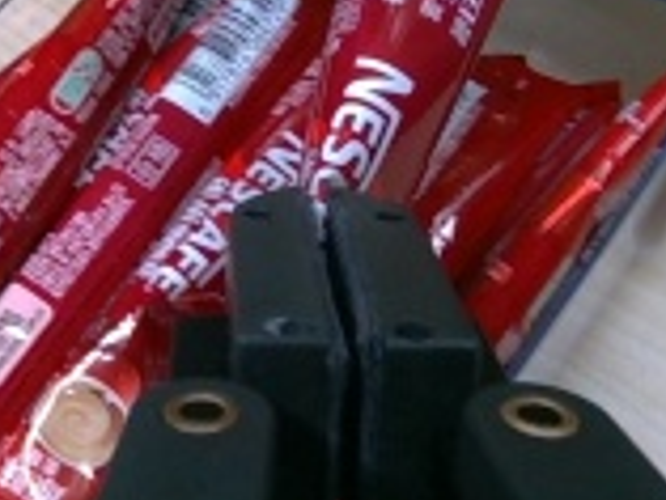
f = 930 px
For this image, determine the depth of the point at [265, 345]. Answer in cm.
Depth: 7.7 cm.
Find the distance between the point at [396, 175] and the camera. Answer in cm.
I'd estimate 12.3 cm.
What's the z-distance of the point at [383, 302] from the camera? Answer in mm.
About 82 mm.
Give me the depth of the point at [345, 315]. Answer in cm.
Around 8.8 cm.
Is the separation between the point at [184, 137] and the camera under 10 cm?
no
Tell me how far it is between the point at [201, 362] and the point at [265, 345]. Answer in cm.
About 1.2 cm, straight-line.
